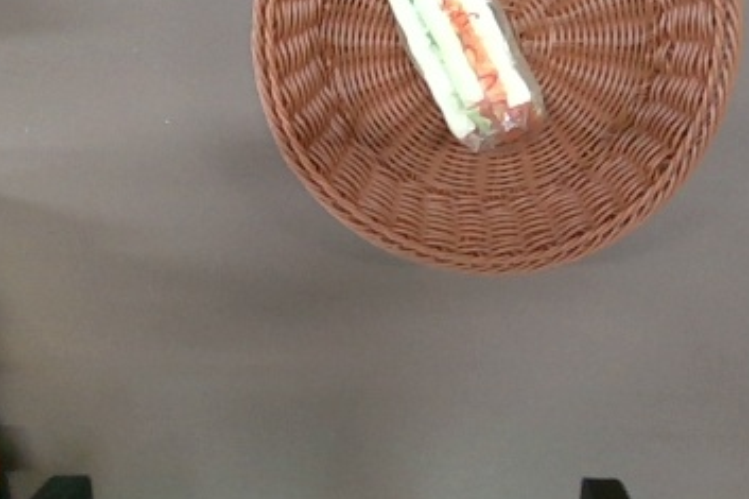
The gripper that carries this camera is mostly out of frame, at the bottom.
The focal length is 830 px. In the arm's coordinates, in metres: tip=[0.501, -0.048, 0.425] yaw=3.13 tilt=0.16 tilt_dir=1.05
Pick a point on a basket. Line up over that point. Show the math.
Basket: pixel (622, 119)
Spot straight below the gripper: (429, 121)
Error right in the picture ~ 0.128 m
Error up in the picture ~ 0.001 m
Picture right, in the arm's axes = (cos(yaw), sin(yaw)) = (cos(3.13), sin(3.13)) = (-1.000, 0.012)
Picture up, in the arm's axes = (-sin(yaw), cos(yaw)) = (-0.012, -1.000)
Move = error right * picture right + error up * picture up = 0.128 * (-1.000, 0.012) + 0.001 * (-0.012, -1.000) = (-0.128, 0.001) m
Goal = tip + move = (0.501, -0.048) + (-0.128, 0.001) = (0.373, -0.047) m
Length of the move = sqrt((-0.128)**2 + 0.001**2) = 0.128 m
Already lined up (within 0.02 m)? 0.128 >= 0.02, so no
